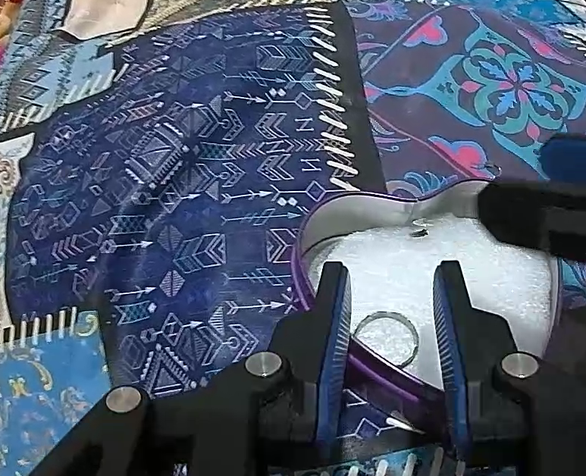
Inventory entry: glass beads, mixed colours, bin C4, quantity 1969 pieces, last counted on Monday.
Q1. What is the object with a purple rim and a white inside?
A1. a shallow bowl-like container

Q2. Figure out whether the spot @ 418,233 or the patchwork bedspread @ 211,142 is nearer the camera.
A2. spot @ 418,233

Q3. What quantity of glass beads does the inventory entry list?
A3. 1969 pieces

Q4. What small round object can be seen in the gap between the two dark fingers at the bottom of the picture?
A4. a thin silver ring or hoop

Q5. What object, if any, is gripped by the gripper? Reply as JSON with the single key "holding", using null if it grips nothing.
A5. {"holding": null}

